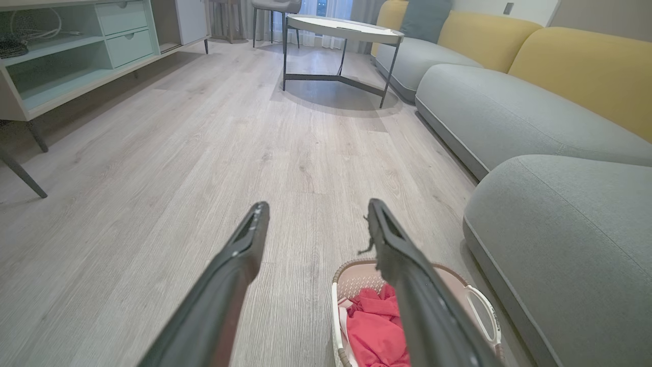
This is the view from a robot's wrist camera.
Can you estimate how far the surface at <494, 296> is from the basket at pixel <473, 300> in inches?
9.8
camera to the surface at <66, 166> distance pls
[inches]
35.1
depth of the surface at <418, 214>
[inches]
35.2
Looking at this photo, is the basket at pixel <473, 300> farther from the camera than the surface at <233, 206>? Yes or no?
no
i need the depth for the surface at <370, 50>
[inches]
131.3
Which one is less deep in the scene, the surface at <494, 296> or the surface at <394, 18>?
surface at <494, 296>
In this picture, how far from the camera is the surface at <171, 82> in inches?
66.5
